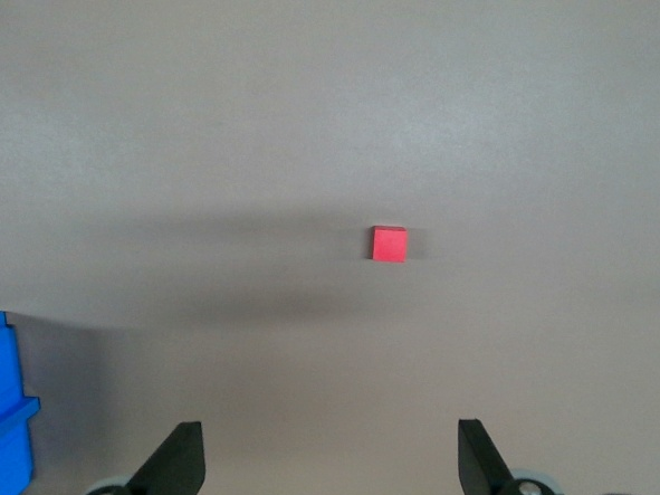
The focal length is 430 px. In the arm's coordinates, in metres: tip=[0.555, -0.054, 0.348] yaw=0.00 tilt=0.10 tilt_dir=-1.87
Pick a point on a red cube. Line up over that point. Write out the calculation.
Red cube: pixel (391, 239)
Going straight down, the gripper lands at: (356, 256)
Error right in the image ≈ 0.039 m
Error up in the image ≈ 0.024 m
Image right, in the arm's axes = (cos(yaw), sin(yaw)) = (cos(0.00), sin(0.00)) = (1.000, 0.000)
Image up, in the arm's axes = (-sin(yaw), cos(yaw)) = (0.000, 1.000)
Move = error right · image right + error up · image up = 0.039 · (1.000, 0.000) + 0.024 · (0.000, 1.000) = (0.039, 0.024) m
Target = tip + move = (0.555, -0.054) + (0.039, 0.024) = (0.594, -0.030) m
Distance to move = √(0.039² + 0.024²) = 0.046 m
Lined up already (within 0.02 m)? 0.046 ≥ 0.02, so no
